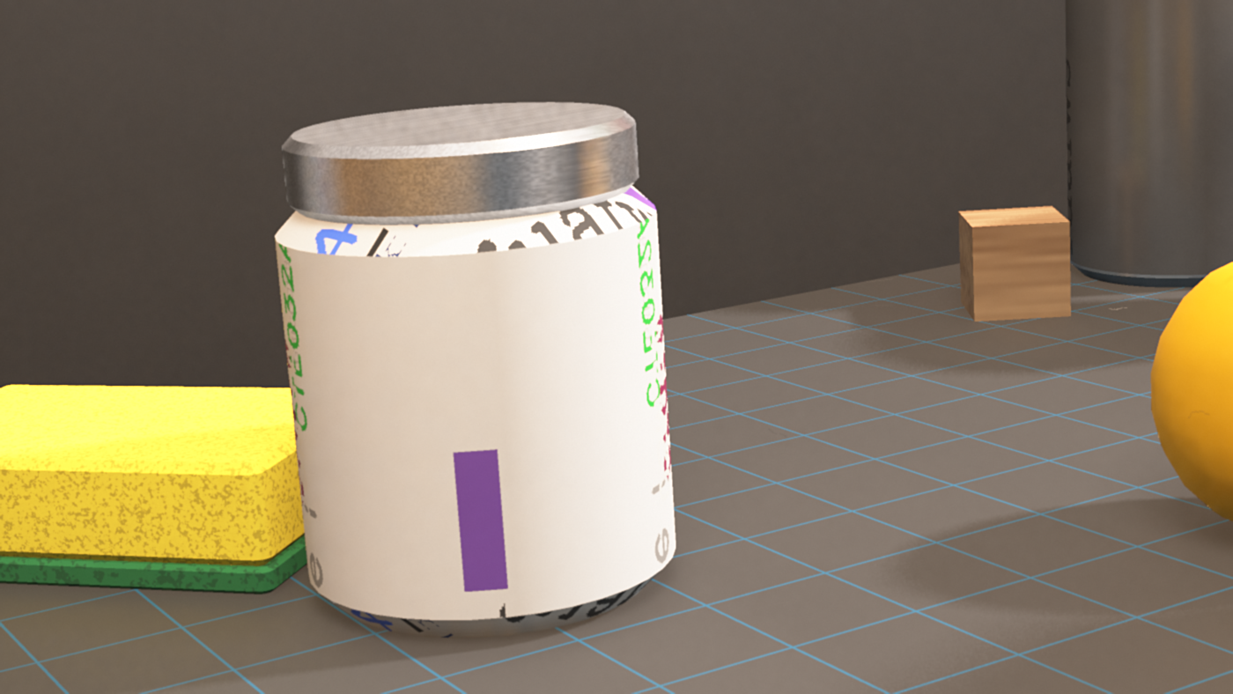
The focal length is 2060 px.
[INFO] the surface at <91, 436> camera depth: 46.5 cm.
[INFO] range delta the block at <1015, 263> minus the sponge at <150, 488>: 20.9 cm.
[INFO] estimated depth of the jar at <476, 365>: 38.9 cm.
[INFO] the sponge at <150, 488> → the jar at <476, 365> length: 9.4 cm.
[INFO] 3D dist the surface at <516, 608> to the block at <1015, 263>: 29.8 cm.
[INFO] the surface at <651, 380> depth value: 41.4 cm.
